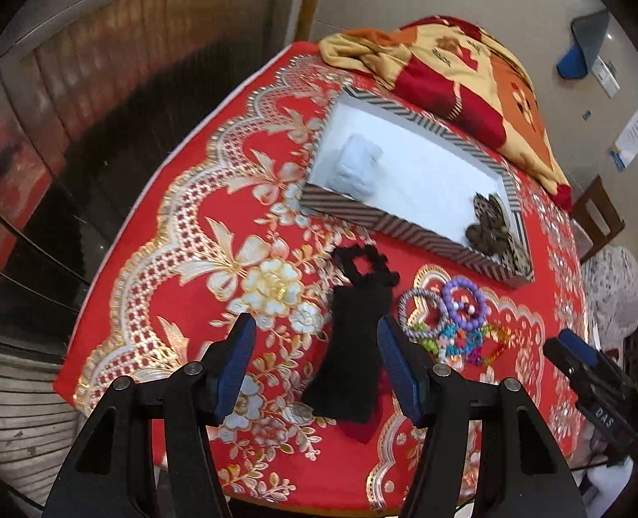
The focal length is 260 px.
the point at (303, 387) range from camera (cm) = 19.0
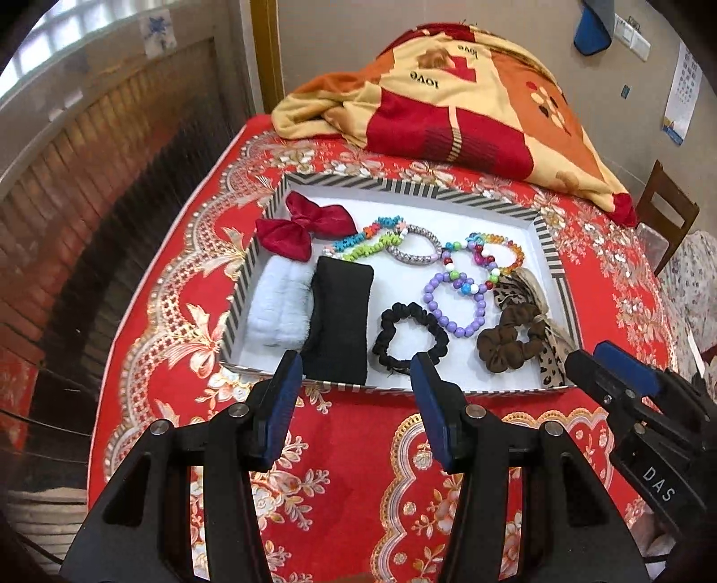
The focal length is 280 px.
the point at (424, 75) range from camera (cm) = 36.6
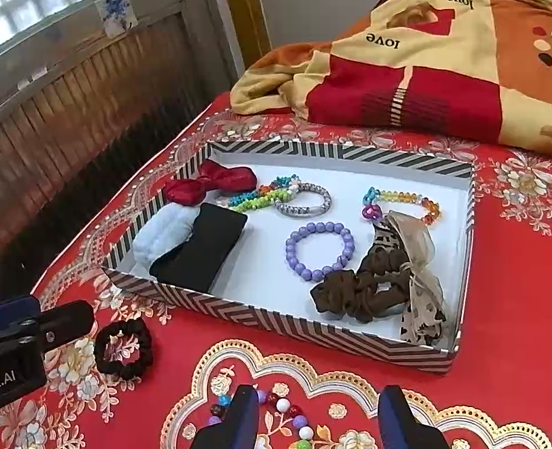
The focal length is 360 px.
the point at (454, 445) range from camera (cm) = 18.2
